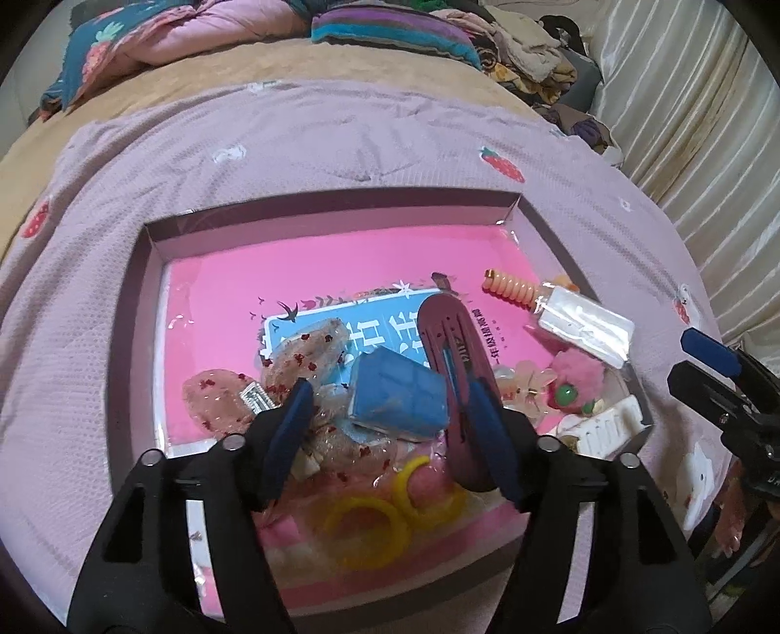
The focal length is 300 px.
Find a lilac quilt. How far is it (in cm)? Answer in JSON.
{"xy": [223, 146], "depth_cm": 23.6}
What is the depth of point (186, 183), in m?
0.202
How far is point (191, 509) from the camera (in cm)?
9.3
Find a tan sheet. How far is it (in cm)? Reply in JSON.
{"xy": [402, 71], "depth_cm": 53.1}
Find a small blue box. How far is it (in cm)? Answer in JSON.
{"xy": [399, 397], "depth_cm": 12.8}
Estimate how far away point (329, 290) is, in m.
0.185
